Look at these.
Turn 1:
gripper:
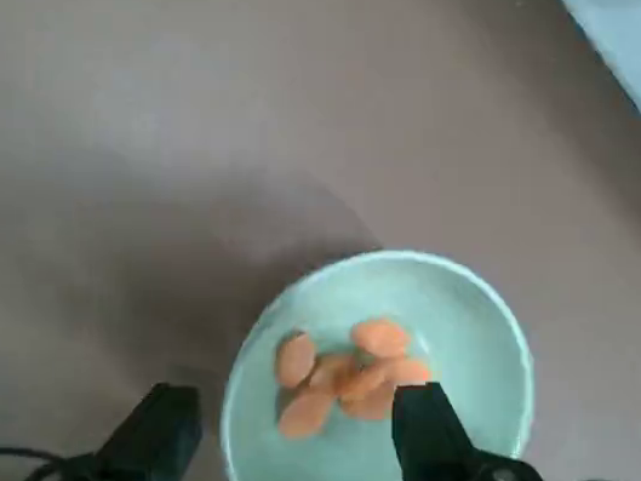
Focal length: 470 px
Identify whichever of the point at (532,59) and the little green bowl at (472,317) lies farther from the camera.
point at (532,59)

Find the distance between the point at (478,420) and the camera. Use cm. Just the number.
20.4

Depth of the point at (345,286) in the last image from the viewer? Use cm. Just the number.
20.6

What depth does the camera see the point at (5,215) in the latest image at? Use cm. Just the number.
18.2

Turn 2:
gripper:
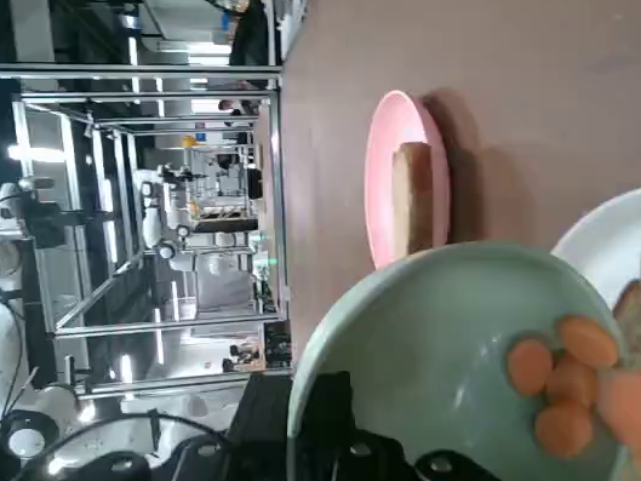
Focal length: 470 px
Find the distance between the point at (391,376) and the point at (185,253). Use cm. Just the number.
328.0

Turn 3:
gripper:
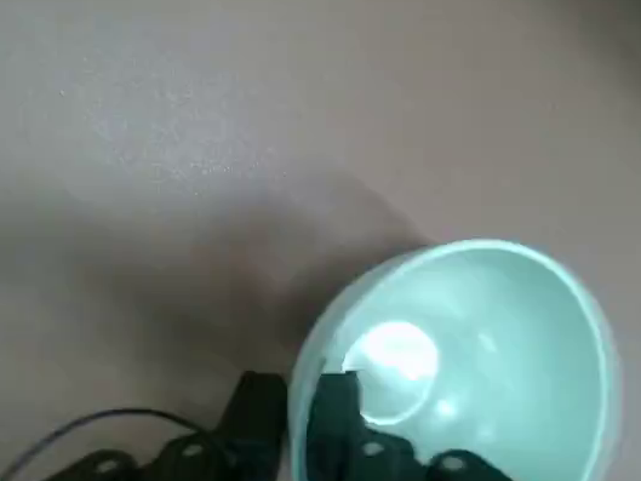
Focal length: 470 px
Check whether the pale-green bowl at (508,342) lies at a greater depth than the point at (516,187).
No

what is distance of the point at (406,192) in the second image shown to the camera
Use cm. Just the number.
33.8

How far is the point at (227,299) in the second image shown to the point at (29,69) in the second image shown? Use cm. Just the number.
514.5

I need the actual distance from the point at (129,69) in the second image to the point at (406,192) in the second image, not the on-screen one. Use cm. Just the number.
155.7

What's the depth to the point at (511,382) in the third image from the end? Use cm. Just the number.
19.3

